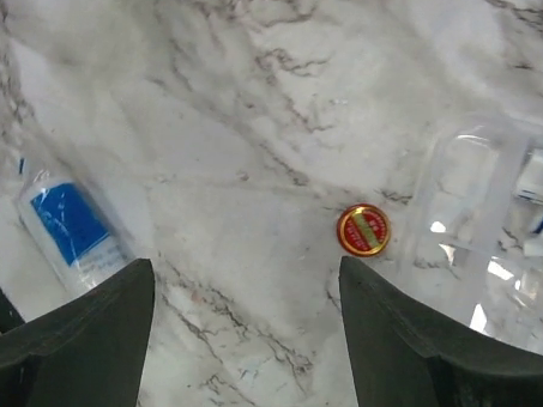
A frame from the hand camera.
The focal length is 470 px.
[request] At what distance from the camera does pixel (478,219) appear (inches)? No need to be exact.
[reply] 9 inches.
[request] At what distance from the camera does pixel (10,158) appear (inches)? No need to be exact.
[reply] 10 inches.
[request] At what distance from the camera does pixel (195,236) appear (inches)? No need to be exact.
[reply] 10 inches.
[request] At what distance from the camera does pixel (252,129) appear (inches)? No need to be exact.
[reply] 9 inches.
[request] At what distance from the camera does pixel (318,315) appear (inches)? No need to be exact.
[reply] 9 inches.
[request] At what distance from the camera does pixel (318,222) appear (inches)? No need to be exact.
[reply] 9 inches.
